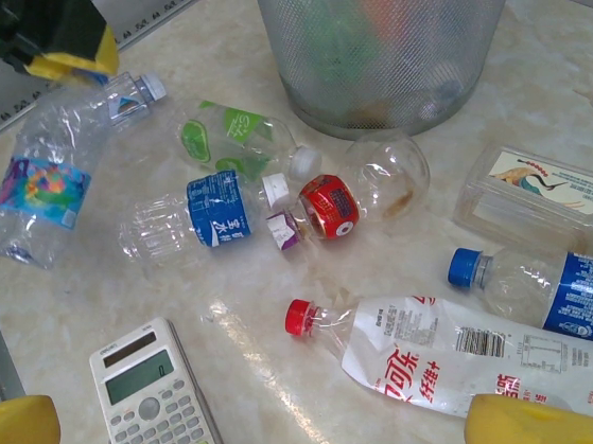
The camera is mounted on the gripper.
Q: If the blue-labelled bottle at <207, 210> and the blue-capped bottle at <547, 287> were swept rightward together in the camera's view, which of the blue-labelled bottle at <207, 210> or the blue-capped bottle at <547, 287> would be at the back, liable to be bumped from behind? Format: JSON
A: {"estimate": "the blue-labelled bottle"}
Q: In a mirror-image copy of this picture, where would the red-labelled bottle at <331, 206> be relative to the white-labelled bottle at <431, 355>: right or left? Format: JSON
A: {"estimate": "right"}
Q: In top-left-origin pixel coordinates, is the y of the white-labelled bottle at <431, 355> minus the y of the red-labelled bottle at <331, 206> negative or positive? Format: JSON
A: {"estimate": "positive"}
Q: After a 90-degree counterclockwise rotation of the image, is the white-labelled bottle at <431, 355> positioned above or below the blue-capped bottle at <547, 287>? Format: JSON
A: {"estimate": "below"}
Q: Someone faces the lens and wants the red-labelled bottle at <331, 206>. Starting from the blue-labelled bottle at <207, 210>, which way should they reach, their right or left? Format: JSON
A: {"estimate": "left"}
